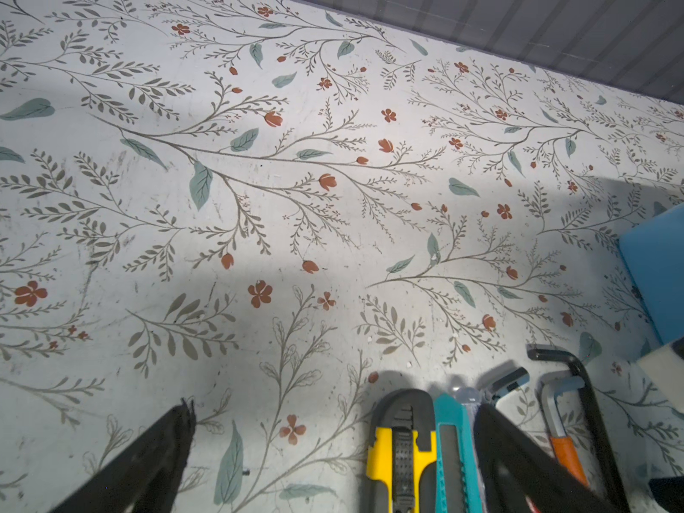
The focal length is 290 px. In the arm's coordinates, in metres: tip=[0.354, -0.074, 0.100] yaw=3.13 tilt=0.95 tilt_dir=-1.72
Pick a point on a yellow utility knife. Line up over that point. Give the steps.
Yellow utility knife: at (400, 483)
Spot straight below the gripper: (299, 419)
Offset right in the picture ≈ 0.055 m
Offset up in the picture ≈ -0.029 m
Picture right, in the arm's axes = (cos(yaw), sin(yaw)) = (cos(3.13), sin(3.13)) = (-1.000, 0.012)
Picture up, in the arm's axes = (-sin(yaw), cos(yaw)) = (-0.012, -1.000)
Move = offset right * picture right + offset up * picture up = 0.055 * (-1.000, 0.012) + (-0.029) * (-0.012, -1.000) = (-0.055, 0.030) m
Goal = tip + move = (0.354, -0.074) + (-0.055, 0.030) = (0.299, -0.044) m
Distance to move = sqrt((-0.055)^2 + 0.030^2) = 0.063 m
Already lined up (within 0.02 m)? 0.063 >= 0.02, so no
